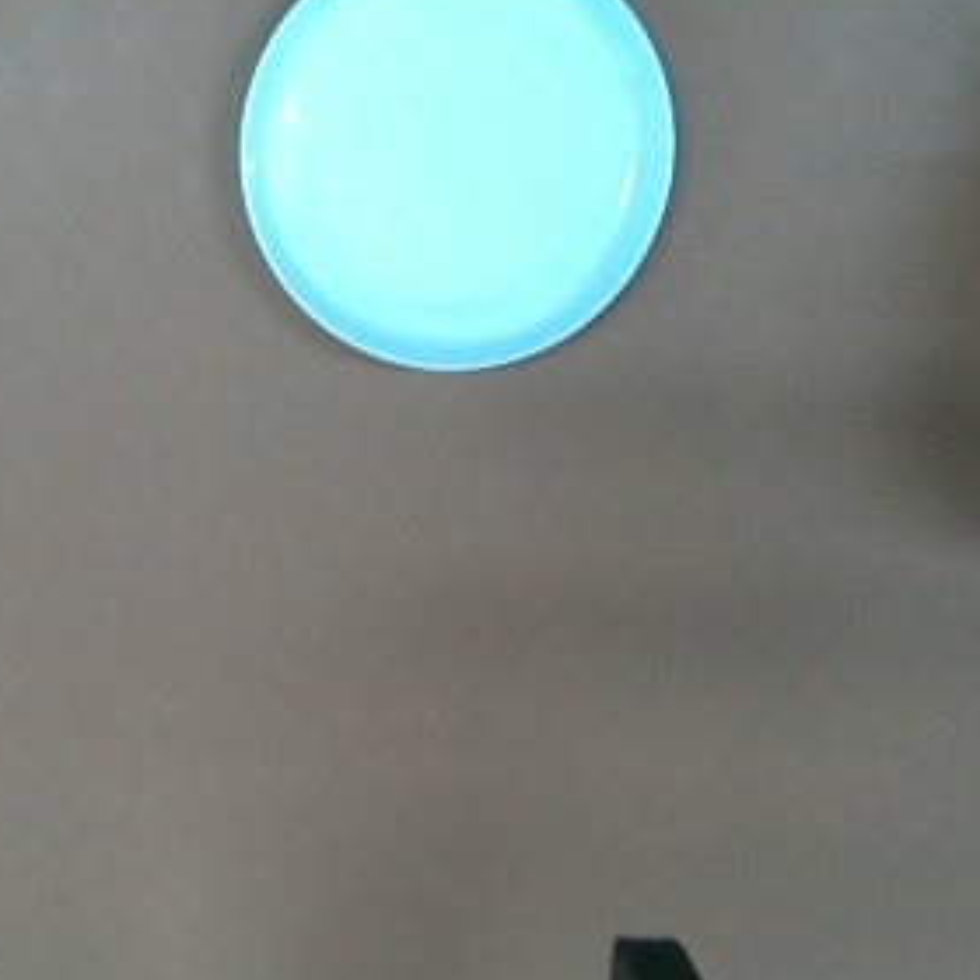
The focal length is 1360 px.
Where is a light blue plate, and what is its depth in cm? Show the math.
Pixel: (460, 110)
Opposite edges: (243, 148), (673, 148)
Apparent size = 673 − 243 = 430 px
Real size ≈ 18.5 cm
Depth = focal length × real size / apparent size = 1360 × 18.5 / 430 = 58.5 cm
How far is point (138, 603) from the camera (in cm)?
64.9
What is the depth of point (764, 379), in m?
0.617
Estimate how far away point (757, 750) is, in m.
0.657
